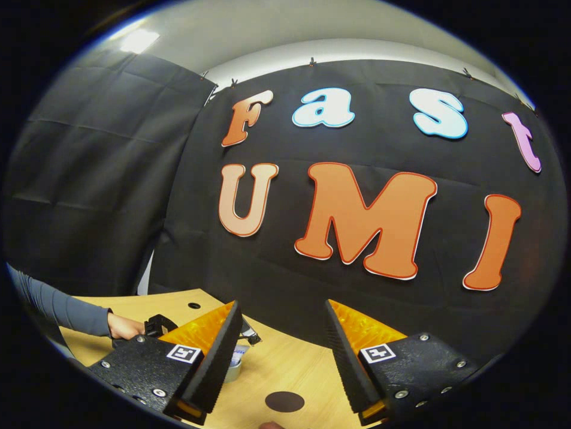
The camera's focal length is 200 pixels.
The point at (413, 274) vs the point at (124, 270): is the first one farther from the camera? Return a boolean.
false
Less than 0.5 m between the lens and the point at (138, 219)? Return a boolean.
false
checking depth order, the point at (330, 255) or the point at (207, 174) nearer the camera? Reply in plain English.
In the comparison between the point at (330, 255) and the point at (207, 174), the closer to the camera is the point at (330, 255).
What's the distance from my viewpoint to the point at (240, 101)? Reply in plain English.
The camera is separated from the point at (240, 101) by 0.777 m.
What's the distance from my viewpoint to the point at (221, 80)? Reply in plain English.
The distance between the lens and the point at (221, 80) is 0.908 m.
